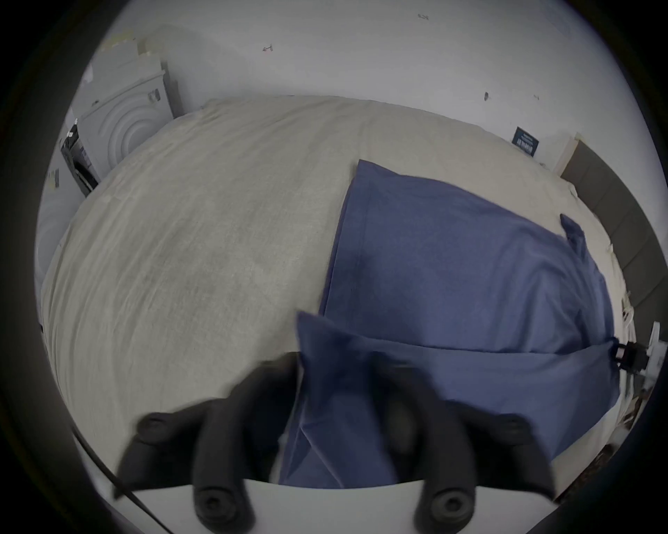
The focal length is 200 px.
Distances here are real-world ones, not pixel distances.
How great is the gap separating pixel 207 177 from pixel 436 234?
300 millimetres

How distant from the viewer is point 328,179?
0.214 metres

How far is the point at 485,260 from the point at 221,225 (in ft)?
0.895

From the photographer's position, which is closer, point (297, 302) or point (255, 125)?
point (297, 302)

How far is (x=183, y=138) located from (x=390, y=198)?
554 mm

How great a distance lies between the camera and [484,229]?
19.1 centimetres

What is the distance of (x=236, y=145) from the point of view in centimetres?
27.8

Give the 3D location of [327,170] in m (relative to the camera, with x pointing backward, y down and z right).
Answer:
(-0.225, -0.121, -0.009)

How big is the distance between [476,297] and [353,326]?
116mm

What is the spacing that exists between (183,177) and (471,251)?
15.88 inches

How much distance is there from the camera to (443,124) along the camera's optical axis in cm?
45.1

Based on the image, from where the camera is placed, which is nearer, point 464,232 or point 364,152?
point 464,232

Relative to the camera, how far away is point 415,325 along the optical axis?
0.132 meters

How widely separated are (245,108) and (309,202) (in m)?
0.620

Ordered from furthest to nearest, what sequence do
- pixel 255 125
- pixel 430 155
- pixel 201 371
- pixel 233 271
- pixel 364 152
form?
pixel 255 125
pixel 430 155
pixel 364 152
pixel 233 271
pixel 201 371

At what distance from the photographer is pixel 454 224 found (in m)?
0.188

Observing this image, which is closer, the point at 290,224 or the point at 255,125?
the point at 290,224

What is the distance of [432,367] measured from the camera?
0.118 metres

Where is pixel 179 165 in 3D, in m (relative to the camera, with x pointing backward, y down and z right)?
(-0.254, -0.186, -0.282)

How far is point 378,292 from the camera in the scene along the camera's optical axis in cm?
14.4

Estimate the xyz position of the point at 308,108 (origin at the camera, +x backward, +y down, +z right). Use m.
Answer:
(-0.419, -0.431, -0.071)

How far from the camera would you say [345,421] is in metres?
0.098

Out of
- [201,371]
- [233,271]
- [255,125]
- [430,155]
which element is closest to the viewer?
[201,371]
